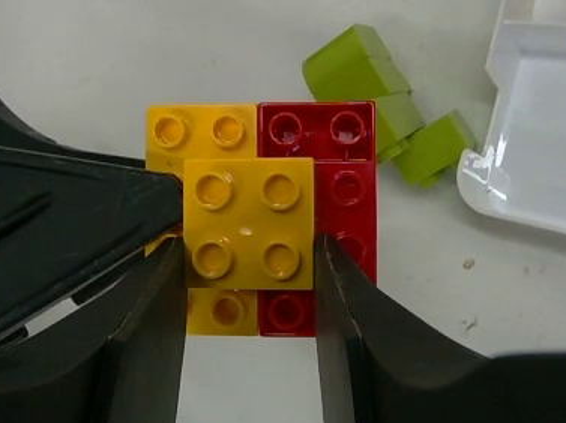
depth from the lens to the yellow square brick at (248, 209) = 14 cm.
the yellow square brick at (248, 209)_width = 3 cm.
